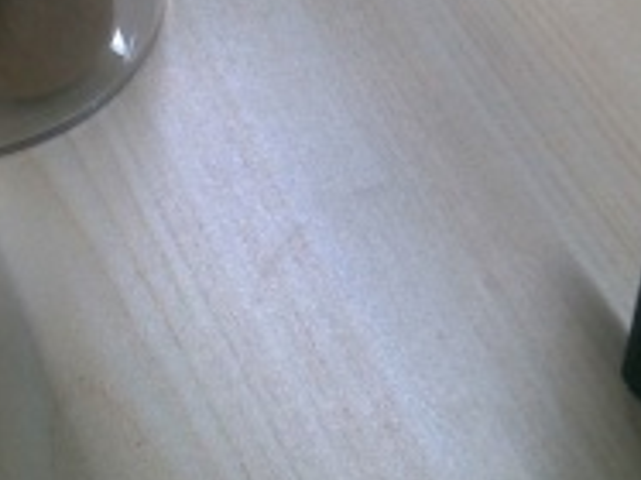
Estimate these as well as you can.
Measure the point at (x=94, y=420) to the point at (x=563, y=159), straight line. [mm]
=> around 94 mm
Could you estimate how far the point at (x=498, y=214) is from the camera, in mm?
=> around 136 mm
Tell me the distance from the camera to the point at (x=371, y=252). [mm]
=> around 130 mm
